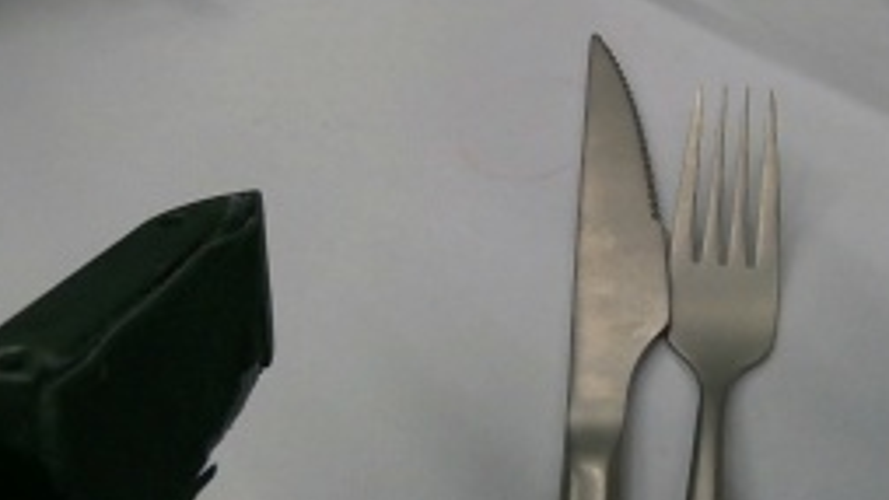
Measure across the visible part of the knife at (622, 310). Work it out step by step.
Real size ≈ 1.9 cm
Edges: (575, 307), (666, 313)
Size in the image = √((666 − 575)² + (313 − 307)²) = 91 px
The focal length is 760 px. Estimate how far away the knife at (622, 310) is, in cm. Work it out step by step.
Distance from the camera = focal length × real size / size in the image = 760 × 1.9 / 91 = 15.9 cm
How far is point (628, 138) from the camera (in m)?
0.194
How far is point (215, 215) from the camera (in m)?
0.081
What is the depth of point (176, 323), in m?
0.069
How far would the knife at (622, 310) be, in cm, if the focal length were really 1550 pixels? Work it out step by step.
Distance from the camera = focal length × real size / size in the image = 1550 × 1.9 / 91 = 32.4 cm
